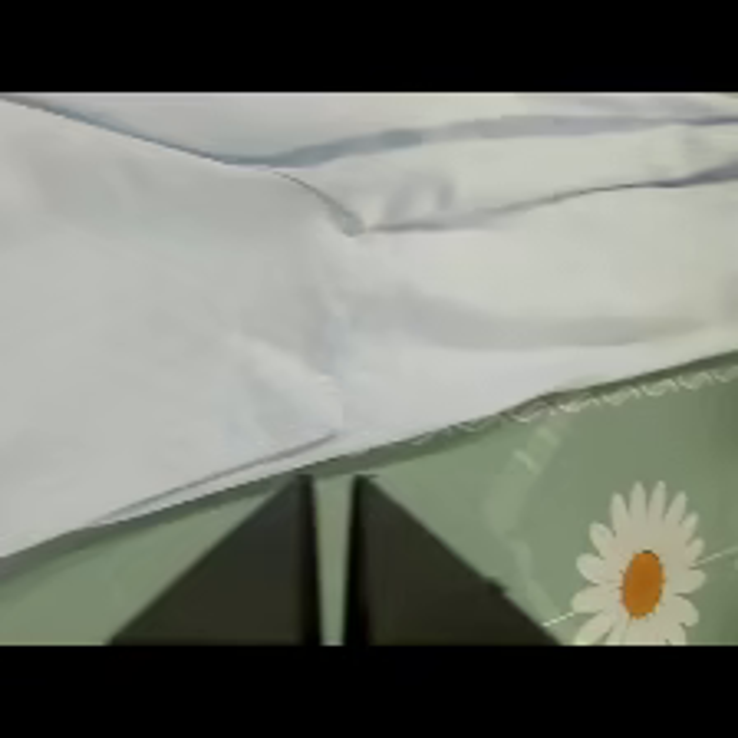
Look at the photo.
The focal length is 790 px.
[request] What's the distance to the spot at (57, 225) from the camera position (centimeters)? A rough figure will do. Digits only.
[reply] 28
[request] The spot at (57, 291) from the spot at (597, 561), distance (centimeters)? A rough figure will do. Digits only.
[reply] 32
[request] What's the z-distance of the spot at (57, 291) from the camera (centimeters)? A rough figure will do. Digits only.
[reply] 28
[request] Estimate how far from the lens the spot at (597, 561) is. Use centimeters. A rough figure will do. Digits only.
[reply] 44
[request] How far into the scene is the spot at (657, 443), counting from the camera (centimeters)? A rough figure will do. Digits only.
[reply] 47
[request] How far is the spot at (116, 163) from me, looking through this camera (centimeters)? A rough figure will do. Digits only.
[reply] 29
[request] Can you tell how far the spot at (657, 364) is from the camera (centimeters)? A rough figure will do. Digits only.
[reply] 46
